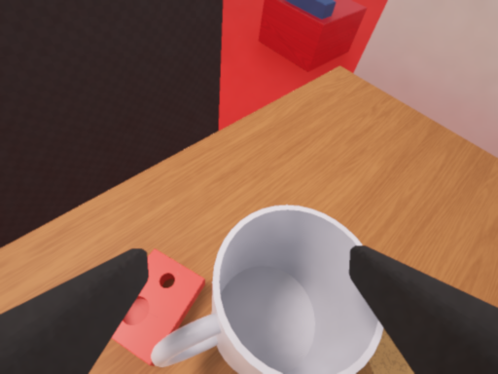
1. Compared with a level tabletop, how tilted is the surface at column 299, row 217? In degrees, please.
90
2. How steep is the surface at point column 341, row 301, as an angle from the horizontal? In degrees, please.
90
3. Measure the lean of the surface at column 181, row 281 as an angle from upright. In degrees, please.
90
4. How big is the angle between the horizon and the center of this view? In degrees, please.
54
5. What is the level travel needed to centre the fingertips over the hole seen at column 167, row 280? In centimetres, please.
6
